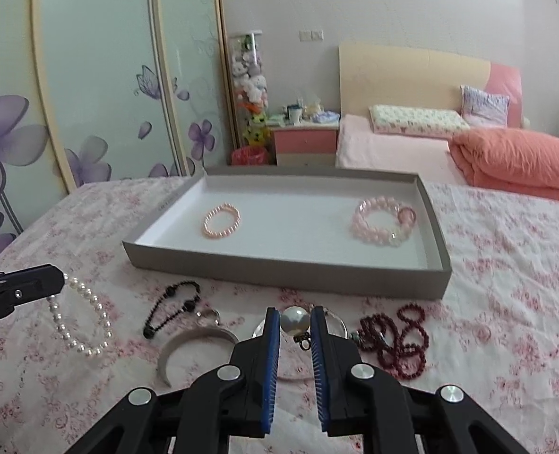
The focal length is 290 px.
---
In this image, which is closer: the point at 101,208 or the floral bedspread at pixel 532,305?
The floral bedspread at pixel 532,305 is closer.
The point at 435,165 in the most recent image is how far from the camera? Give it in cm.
That's 123.7 cm.
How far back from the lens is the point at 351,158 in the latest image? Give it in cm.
135.4 cm or so.
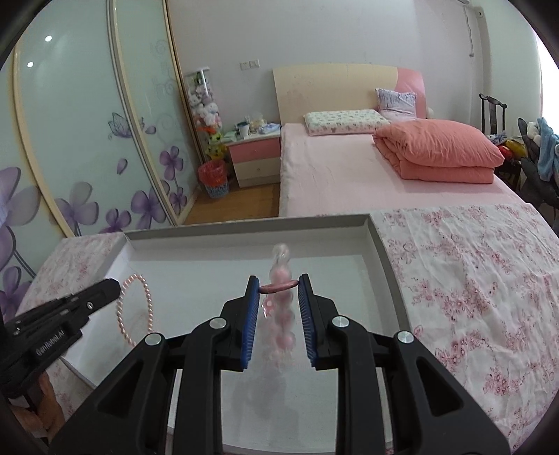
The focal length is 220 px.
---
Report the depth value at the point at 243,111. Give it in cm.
183.2 cm from the camera.
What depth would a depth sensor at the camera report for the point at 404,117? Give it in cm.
I'd say 147.3 cm.
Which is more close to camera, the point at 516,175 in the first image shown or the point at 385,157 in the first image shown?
That would be the point at 516,175 in the first image shown.
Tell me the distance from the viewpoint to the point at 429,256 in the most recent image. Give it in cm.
19.4 cm from the camera.
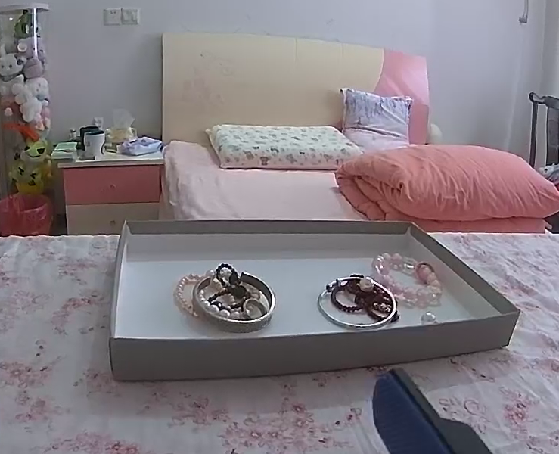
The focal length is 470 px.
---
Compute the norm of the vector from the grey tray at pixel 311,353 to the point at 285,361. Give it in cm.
Roughly 1.8 cm in a straight line.
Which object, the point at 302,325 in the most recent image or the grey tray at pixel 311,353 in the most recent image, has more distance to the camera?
It's the point at 302,325 in the most recent image.
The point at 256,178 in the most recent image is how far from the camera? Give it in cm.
The point at 256,178 in the most recent image sits about 181.7 cm away.
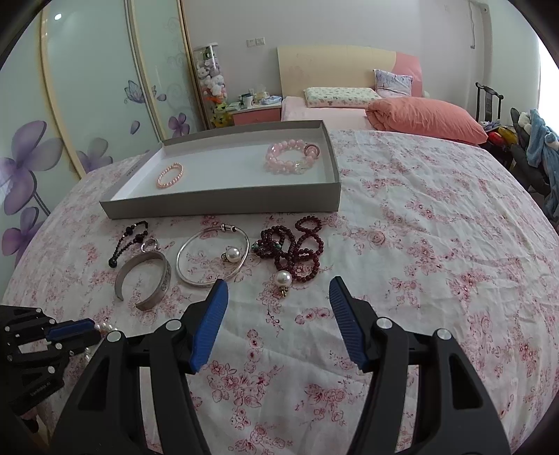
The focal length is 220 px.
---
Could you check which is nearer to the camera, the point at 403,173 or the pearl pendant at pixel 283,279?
the pearl pendant at pixel 283,279
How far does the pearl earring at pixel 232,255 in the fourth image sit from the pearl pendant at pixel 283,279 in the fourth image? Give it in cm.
5.0 cm or so.
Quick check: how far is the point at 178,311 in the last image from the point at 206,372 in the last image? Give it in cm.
Close to 5.6 cm.
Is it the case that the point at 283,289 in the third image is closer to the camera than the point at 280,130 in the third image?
yep
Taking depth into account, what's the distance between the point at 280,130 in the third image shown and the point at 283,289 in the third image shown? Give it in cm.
Just about 185.2 cm.
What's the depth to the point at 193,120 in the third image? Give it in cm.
Roughly 221.9 cm.
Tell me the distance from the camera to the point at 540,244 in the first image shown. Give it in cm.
Depth: 25.9 cm.
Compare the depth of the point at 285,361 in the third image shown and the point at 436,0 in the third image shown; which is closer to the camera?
It looks like the point at 285,361 in the third image shown is nearer.
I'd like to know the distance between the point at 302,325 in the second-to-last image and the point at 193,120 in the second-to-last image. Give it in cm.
It comes to 199.0 cm.
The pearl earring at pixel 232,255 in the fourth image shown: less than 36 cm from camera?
yep
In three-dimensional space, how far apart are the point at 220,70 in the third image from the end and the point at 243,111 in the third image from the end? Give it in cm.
About 49.0 cm.
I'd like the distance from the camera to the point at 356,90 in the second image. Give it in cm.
157.9 cm.
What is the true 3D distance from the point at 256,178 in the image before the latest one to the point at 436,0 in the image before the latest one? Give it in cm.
172.2 cm
